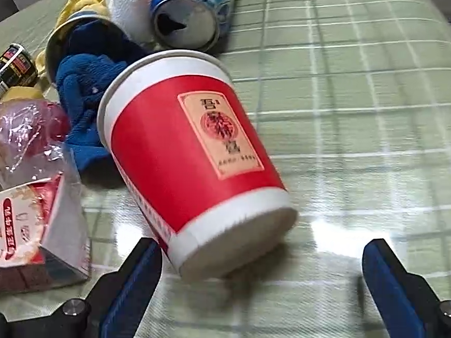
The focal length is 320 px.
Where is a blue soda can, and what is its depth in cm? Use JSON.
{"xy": [195, 3], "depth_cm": 20.2}
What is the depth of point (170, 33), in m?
0.222
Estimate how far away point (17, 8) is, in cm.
158.9
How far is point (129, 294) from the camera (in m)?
0.080
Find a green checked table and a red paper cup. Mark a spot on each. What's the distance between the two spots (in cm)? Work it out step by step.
Green checked table: at (387, 111), depth ≈ 18.0 cm
Red paper cup: at (195, 153), depth ≈ 10.6 cm
Gap across the image ≈ 10.1 cm
Depth gap = 18.0 - 10.6 = 7.4 cm
Total distance = √(gap across the image² + depth gap²) = √(10.1² + 7.4²) = 12.5 cm
